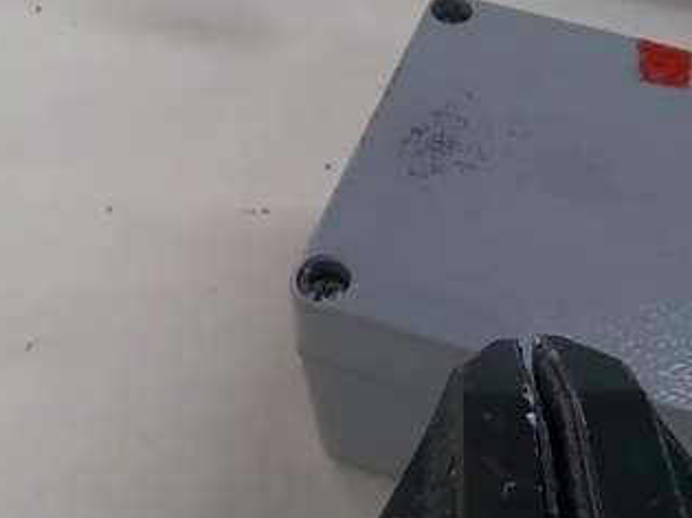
Out of the spot at 308,462 and the lid at 589,198, the one further from the camera is the spot at 308,462.
From the viewpoint of this photo, the spot at 69,422 is 17 cm away.
Depth comparison of the spot at 453,227 and the spot at 53,418: the farther is the spot at 53,418.
In this image, the depth of the spot at 600,5 is roughly 24 cm.
The actual distance between the spot at 589,148 and the lid at 589,198 is close to 1 cm.
The camera sees the spot at 589,148 at a depth of 13 cm.
In this image, the depth of the spot at 530,189 is roughly 13 cm.
